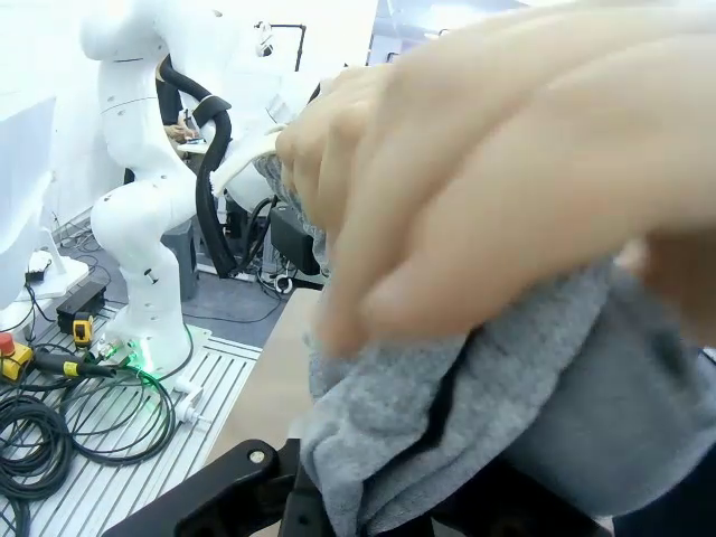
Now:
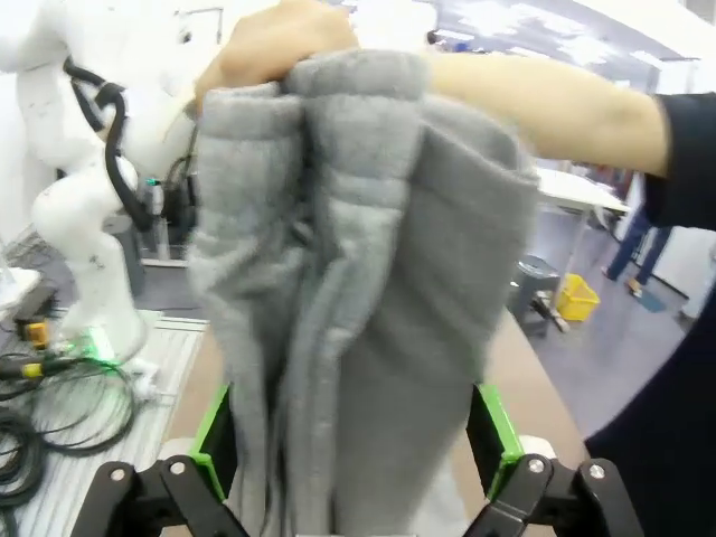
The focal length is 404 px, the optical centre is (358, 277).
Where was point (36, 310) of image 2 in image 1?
[82, 305]
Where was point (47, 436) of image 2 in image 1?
[76, 438]
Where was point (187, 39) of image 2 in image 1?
[267, 53]
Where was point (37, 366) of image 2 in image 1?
[75, 366]
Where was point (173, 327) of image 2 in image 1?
[222, 349]
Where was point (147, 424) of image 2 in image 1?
[180, 446]
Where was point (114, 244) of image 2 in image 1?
[172, 259]
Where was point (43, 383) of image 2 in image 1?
[78, 383]
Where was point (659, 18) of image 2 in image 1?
out of view
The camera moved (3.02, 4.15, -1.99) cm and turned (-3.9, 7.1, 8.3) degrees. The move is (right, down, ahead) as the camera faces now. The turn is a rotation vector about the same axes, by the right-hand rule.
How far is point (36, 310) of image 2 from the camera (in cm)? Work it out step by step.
Match in image 1: (82, 305)
Lens distortion: too large to triangulate
Depth ≈ 74.4 cm
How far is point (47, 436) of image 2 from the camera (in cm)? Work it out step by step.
Match in image 1: (76, 438)
Lens distortion: too large to triangulate
Depth ≈ 53.7 cm
